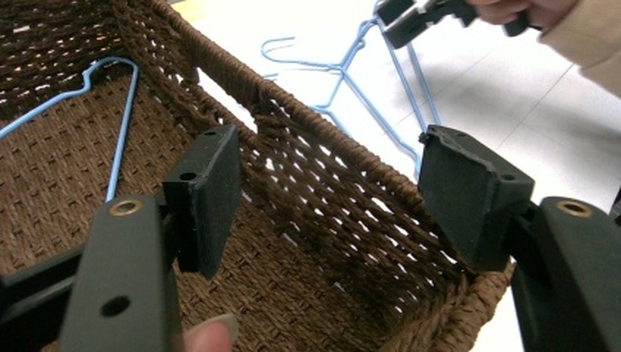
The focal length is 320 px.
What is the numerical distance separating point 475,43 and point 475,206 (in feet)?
1.549

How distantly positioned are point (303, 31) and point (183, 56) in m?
0.247

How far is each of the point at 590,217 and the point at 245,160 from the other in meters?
0.197

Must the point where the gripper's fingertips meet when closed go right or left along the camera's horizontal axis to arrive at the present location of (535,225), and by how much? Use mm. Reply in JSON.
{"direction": "right", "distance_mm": 47}

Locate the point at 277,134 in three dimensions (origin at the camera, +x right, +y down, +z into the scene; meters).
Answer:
(-0.020, -0.025, 0.194)

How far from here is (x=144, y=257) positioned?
0.060 meters

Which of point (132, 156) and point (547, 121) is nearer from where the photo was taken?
point (132, 156)

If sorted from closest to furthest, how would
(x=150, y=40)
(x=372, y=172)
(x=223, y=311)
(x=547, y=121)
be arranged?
1. (x=372, y=172)
2. (x=223, y=311)
3. (x=150, y=40)
4. (x=547, y=121)

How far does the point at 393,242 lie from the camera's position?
160 millimetres

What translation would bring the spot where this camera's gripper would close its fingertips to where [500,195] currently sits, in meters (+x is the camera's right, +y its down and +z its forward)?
(0.042, 0.010, -0.030)

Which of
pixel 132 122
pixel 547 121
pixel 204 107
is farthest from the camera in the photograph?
pixel 547 121

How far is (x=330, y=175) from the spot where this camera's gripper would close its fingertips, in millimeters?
67

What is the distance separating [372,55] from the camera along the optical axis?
0.417 metres

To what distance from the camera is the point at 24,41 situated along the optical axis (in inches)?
10.80

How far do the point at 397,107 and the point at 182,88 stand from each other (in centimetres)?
22.5

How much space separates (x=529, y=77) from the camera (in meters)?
0.420

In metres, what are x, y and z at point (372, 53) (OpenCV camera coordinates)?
(0.083, -0.163, 0.421)

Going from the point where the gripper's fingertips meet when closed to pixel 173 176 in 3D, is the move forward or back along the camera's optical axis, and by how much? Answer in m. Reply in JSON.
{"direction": "back", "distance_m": 0.029}

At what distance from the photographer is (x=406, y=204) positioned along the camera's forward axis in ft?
0.462

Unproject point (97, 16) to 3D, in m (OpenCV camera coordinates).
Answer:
(-0.203, -0.152, 0.301)

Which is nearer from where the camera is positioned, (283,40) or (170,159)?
(170,159)

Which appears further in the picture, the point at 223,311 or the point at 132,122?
the point at 132,122

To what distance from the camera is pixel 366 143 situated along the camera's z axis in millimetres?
318

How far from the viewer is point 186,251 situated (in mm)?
83

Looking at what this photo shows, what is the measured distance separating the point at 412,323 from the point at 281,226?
120 millimetres

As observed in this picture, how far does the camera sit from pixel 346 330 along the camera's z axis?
205 mm
